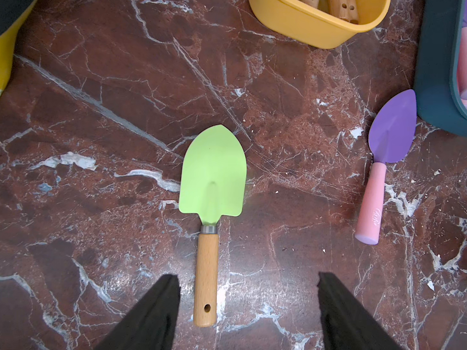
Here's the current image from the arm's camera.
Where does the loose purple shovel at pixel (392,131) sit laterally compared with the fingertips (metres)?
From here, 0.210 m to the right.
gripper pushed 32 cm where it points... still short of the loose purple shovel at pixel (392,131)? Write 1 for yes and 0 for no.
0
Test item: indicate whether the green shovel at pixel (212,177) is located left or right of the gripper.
Hmm, left.
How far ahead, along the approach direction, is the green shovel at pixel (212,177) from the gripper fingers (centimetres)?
15.1 cm in the pointing direction.
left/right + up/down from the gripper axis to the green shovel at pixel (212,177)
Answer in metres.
The gripper should go 0.040 m to the left and 0.037 m down.
